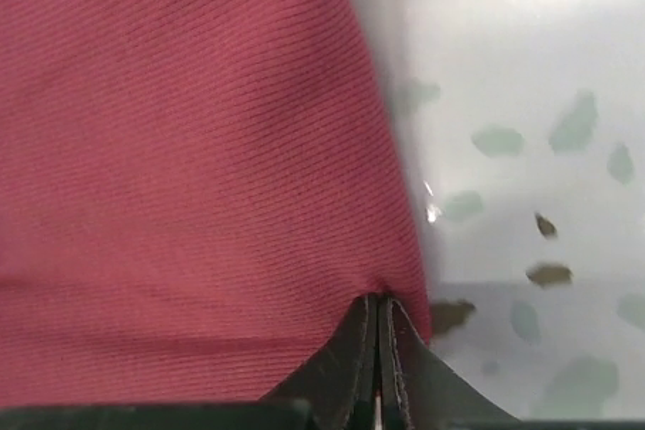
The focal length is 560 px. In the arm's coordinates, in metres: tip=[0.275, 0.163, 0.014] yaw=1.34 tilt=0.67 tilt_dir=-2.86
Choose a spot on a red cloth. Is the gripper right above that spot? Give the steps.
Red cloth: pixel (162, 199)
Going straight down, the gripper lands at: (386, 302)
Error right in the image ≈ -0.059 m
Error up in the image ≈ 0.028 m
Image right, in the arm's axes = (cos(yaw), sin(yaw)) = (cos(1.34), sin(1.34)) = (0.229, 0.973)
Image up, in the arm's axes = (-sin(yaw), cos(yaw)) = (-0.973, 0.229)
Move = error right × image right + error up × image up = -0.059 × (0.229, 0.973) + 0.028 × (-0.973, 0.229) = (-0.041, -0.051) m
Goal = tip + move = (0.275, 0.163) + (-0.041, -0.051) = (0.234, 0.112) m
Length of the move = √((-0.041)² + (-0.051)²) = 0.065 m
Lined up (within 0.02 m)? 0.065 ≥ 0.02, so no
